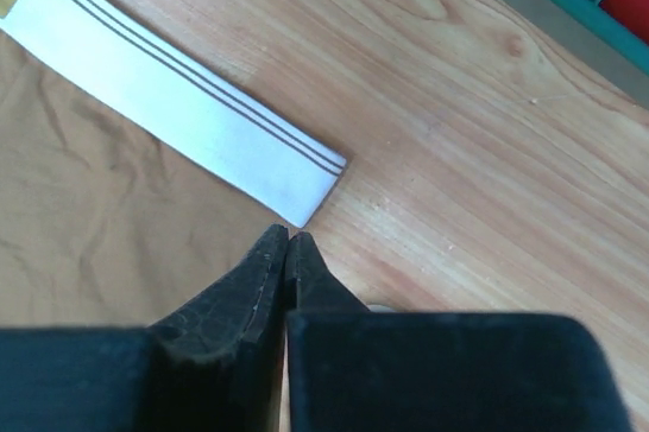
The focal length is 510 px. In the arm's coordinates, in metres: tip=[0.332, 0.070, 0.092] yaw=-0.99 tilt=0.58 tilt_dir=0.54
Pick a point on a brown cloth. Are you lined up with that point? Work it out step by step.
Brown cloth: pixel (11, 214)
Spot straight below the gripper: (292, 171)
Gap right in the picture ~ -0.128 m
Gap up in the picture ~ -0.021 m
Picture right, in the arm's axes = (cos(yaw), sin(yaw)) = (cos(-0.99), sin(-0.99)) = (0.549, -0.836)
Picture up, in the arm's axes = (-sin(yaw), cos(yaw)) = (0.836, 0.549)
Move = gap right * picture right + gap up * picture up = -0.128 * (0.549, -0.836) + (-0.021) * (0.836, 0.549) = (-0.088, 0.095) m
Goal = tip + move = (0.332, 0.070) + (-0.088, 0.095) = (0.244, 0.165) m
Length of the move = sqrt((-0.088)**2 + 0.095**2) = 0.129 m
Lined up (within 0.02 m)? 0.129 >= 0.02, so no
